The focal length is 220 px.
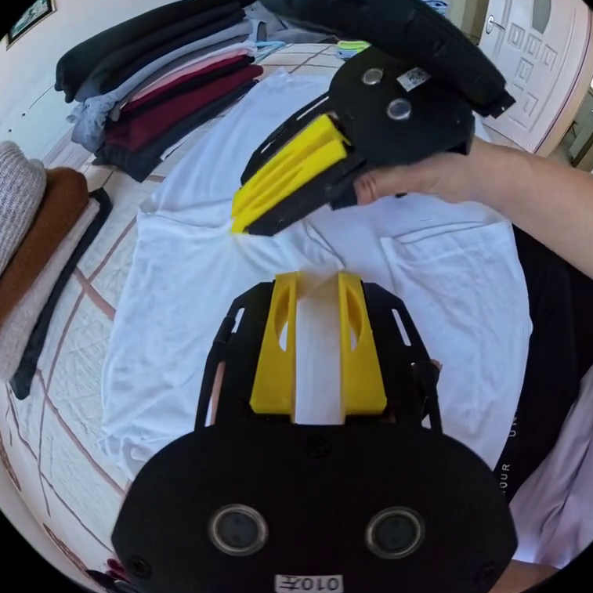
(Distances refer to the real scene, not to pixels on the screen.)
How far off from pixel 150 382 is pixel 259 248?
20.4cm

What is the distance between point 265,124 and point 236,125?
68 millimetres

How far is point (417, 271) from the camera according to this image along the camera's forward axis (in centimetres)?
21.0

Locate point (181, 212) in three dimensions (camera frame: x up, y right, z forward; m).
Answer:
(0.123, -0.175, 0.290)

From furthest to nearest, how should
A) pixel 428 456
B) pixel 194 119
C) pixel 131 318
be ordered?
pixel 194 119
pixel 131 318
pixel 428 456

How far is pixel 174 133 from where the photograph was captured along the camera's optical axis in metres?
0.340

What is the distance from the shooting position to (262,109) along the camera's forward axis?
38.2 centimetres

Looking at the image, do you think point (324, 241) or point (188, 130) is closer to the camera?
point (324, 241)

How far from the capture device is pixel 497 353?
18.0 centimetres

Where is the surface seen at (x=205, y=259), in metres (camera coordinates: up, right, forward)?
(0.044, -0.112, 0.255)

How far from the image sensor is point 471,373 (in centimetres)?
17.6

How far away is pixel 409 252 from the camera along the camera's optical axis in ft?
0.716

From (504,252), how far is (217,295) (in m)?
0.374

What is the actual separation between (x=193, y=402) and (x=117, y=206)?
0.397 m

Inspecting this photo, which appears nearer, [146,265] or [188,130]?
[146,265]

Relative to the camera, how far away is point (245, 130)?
0.352 m

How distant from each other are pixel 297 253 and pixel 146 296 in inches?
7.94

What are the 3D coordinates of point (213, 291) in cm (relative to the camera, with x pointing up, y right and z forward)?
(0.5, -9.4, 23.8)

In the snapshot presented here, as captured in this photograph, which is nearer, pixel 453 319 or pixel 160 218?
pixel 453 319

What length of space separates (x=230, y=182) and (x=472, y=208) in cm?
36.8

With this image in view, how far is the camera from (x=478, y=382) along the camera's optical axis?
0.568 ft

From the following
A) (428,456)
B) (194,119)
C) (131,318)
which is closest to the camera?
(428,456)

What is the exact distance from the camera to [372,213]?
9.71 inches
